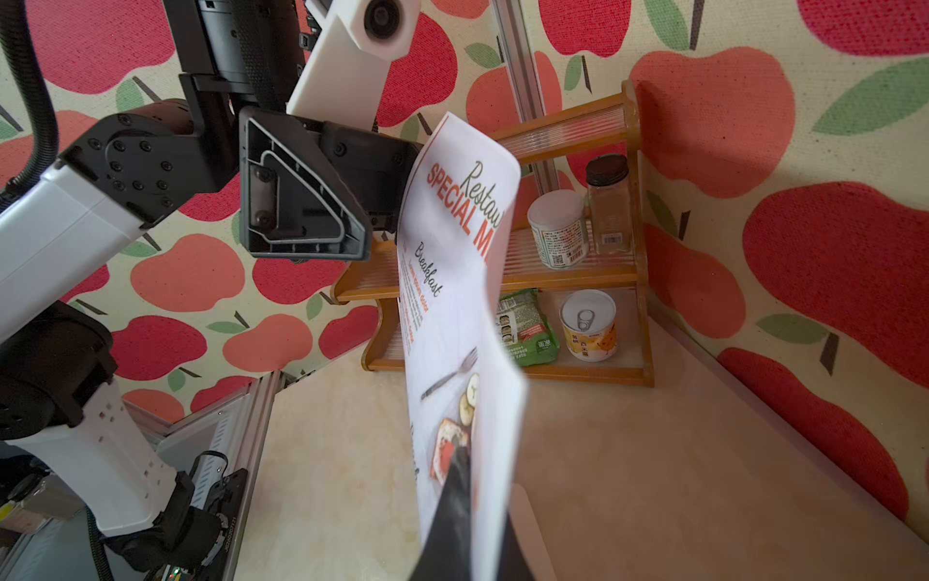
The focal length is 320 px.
State the distance between the gripper fingertips and the can at <587, 326>.
A: 38 centimetres B: 27 centimetres
A: 38 centimetres

